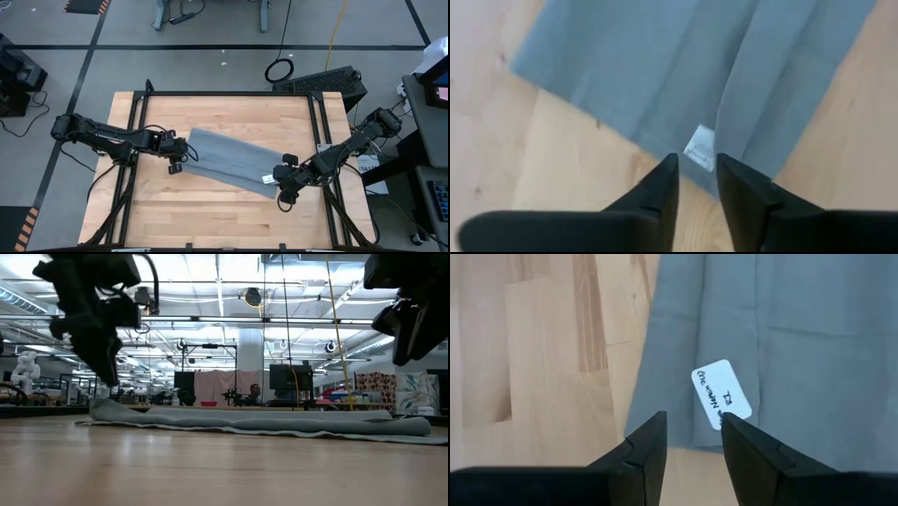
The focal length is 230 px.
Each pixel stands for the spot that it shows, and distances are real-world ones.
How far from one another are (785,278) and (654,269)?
0.12 metres

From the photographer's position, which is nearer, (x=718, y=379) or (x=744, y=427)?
(x=744, y=427)

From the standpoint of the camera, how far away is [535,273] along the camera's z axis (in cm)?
22.0

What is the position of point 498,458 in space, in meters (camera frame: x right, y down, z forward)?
(-0.157, 0.069, 0.201)

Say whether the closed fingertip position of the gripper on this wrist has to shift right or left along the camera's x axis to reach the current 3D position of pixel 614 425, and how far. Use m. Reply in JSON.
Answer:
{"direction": "left", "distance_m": 0.064}

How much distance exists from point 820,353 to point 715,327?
0.09 m

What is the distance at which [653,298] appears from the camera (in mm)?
210

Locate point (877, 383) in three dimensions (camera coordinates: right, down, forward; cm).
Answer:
(17.0, 0.2, 19.0)

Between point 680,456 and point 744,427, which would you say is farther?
point 680,456

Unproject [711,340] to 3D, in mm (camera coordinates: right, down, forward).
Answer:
(32, -36, 202)

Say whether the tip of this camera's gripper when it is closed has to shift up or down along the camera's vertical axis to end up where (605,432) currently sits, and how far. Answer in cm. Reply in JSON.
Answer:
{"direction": "down", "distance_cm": 2.6}

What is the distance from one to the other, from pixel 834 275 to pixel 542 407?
289 millimetres

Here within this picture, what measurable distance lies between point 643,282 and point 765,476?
198 millimetres

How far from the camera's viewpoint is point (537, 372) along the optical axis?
20.8 cm

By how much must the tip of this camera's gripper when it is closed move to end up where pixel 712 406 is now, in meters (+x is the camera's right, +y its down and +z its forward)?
(0.021, 0.003, 0.083)

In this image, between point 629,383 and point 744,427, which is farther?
point 629,383

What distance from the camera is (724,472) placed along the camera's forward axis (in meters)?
0.19

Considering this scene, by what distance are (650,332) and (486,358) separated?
15.7 cm

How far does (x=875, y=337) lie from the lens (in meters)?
0.19

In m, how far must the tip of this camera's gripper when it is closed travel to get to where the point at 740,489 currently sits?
0.04

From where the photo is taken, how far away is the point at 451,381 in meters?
0.21

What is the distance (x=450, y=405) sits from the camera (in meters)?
0.21

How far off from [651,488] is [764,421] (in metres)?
0.15

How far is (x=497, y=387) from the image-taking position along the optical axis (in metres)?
0.21

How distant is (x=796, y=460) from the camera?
6.3cm
